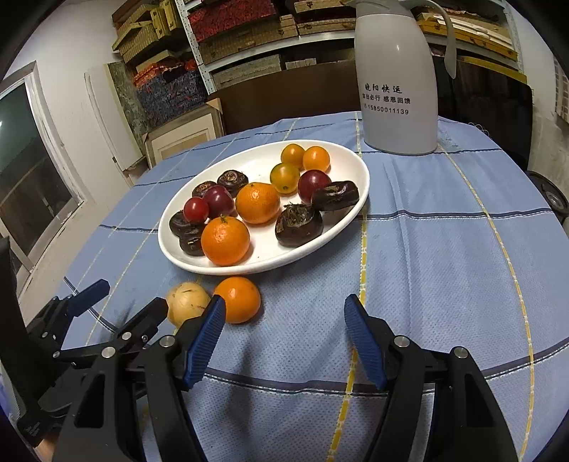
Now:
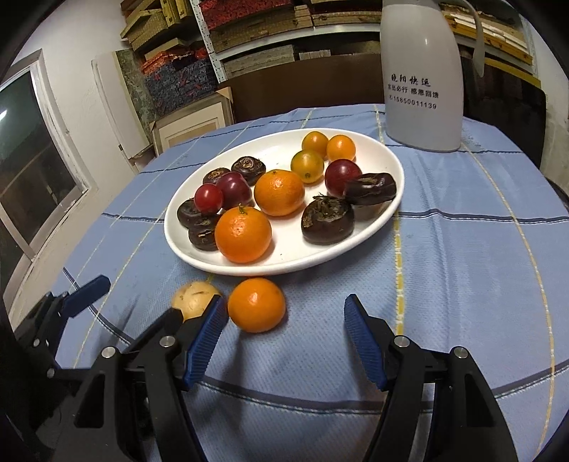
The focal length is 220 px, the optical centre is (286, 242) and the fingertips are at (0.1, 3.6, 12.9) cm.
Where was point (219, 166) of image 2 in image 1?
[207, 179]
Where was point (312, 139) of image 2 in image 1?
[290, 151]
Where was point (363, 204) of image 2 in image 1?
[328, 210]
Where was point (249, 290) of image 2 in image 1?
[228, 287]
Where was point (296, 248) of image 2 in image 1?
[271, 251]
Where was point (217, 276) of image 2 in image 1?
[204, 277]
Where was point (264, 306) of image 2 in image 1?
[241, 300]
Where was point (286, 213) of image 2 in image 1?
[263, 221]
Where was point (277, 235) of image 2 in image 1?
[256, 240]
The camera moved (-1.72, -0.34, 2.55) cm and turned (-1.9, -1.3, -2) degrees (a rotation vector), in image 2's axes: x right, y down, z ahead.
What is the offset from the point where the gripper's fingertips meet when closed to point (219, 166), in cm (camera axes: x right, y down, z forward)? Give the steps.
In image 1: (207, 179)
Lens distortion: small
Corrected for the turn = (207, 179) rotated by (1.9, 1.3, 2) degrees = (214, 169)
Shift in x = 214 - 219 = -5 px, too small to triangulate
Depth by eye ~ 29.5 cm
Right of the camera ~ -9.6 cm
Down from the camera ~ -11.1 cm
Offset = (right, down, depth) - fingertips = (-9.6, -11.1, 29.5) - (0.1, 3.6, 12.9) = (-9.7, -14.7, 16.6) cm
Would closing now pinch that exact spot? no
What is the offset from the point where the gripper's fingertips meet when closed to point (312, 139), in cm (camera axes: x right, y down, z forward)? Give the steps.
In image 1: (290, 151)
Lens distortion: too large to triangulate
Depth by eye ~ 25.5 cm
Right of the camera ~ 3.4 cm
Down from the camera ~ -13.1 cm
Offset = (right, down, depth) - fingertips = (3.4, -13.1, 25.5) - (0.1, 3.6, 12.9) = (3.3, -16.7, 12.6) cm
Would closing now pinch that exact spot? no
